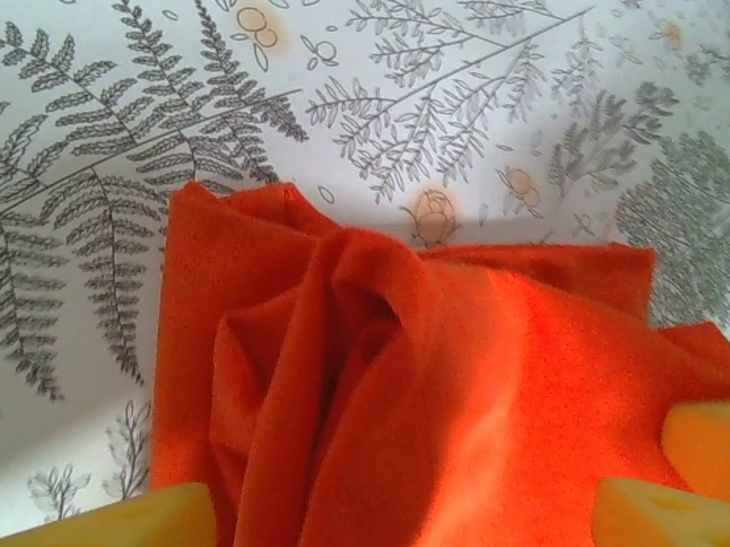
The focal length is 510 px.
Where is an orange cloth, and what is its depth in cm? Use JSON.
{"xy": [312, 421], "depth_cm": 11.0}
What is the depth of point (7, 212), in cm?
12.1
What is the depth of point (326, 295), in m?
0.113
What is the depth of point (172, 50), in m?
0.144
